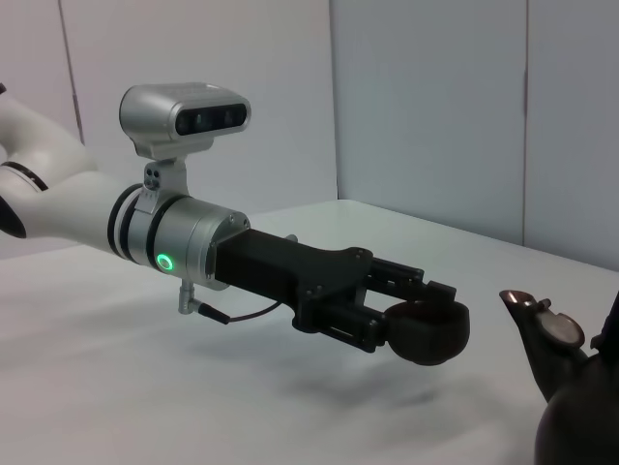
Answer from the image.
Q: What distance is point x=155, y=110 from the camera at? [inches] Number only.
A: 13.9
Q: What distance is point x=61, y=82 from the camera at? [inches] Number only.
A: 29.9
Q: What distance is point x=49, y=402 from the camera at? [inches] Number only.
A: 16.2
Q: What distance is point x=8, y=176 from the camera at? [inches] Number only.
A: 16.5
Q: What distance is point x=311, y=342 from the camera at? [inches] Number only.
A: 18.8
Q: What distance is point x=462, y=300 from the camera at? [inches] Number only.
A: 21.5
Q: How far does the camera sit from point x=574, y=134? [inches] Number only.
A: 24.1
